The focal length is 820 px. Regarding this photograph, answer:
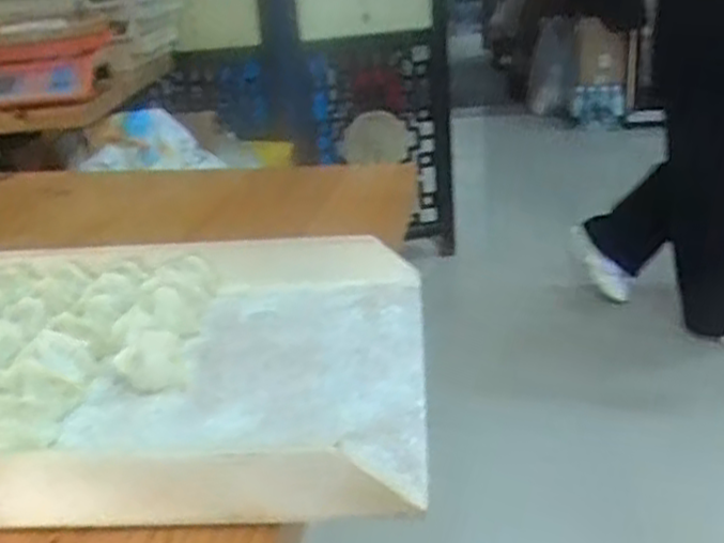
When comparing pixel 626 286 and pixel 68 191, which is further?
pixel 626 286

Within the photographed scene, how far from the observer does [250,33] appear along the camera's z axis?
87.79 inches

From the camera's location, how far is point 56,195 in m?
0.999

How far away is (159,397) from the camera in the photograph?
1.637ft

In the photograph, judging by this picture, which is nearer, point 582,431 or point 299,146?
point 582,431

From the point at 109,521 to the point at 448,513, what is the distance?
134.0 centimetres

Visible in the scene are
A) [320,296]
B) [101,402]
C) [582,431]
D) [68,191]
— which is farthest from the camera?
[582,431]

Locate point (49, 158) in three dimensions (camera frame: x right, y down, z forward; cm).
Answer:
(-69.0, -24.9, 180.5)

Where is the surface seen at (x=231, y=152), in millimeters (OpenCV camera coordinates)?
(-337, -307, 2114)

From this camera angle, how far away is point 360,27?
2320mm

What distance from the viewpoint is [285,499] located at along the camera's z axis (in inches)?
15.07

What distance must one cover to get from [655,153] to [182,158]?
1.690 metres

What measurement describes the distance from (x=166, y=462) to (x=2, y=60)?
57.63 inches

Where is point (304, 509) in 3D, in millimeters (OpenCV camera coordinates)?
(-27, 112, 385)

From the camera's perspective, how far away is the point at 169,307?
57.2cm

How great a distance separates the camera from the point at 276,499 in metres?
0.382

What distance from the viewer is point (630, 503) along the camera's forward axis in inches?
66.41

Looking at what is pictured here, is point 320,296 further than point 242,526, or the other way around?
point 320,296

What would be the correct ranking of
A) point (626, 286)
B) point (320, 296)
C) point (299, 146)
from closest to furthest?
point (320, 296)
point (626, 286)
point (299, 146)

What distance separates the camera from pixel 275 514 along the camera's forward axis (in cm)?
38.7

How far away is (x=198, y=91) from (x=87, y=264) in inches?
73.42

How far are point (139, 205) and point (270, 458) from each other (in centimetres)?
68.5

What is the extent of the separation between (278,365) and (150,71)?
1643 millimetres
